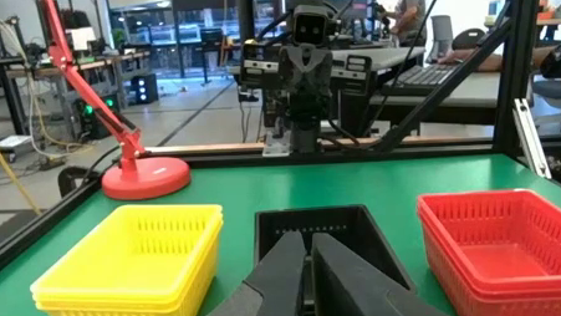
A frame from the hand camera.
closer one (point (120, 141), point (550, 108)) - point (120, 141)
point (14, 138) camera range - 3.7 metres
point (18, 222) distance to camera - 2.4 metres
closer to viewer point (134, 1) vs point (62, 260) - point (62, 260)
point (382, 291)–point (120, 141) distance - 0.6 metres
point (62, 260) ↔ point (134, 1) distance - 4.9 metres
